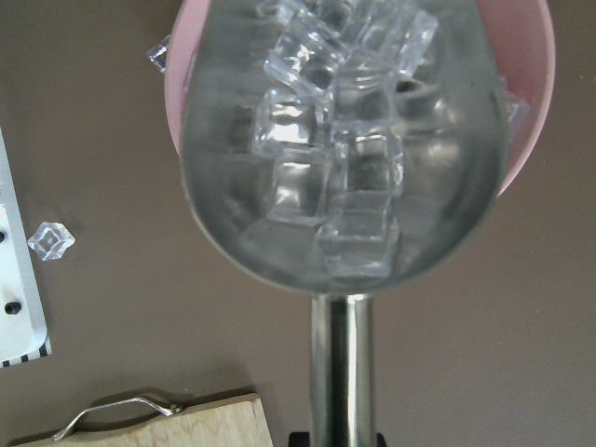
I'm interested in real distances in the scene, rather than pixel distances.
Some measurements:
how far apart point (132, 432) and point (535, 300)
Roughly is fine. roughly 31 cm
point (535, 300) or point (409, 113) nearer to camera Going with point (409, 113).
How far away from the viewer does point (132, 432) sit? Roughly is fine. Estimated at 33 cm.
What depth does the camera see point (421, 225) at? Roughly is fine. 13 cm from the camera.
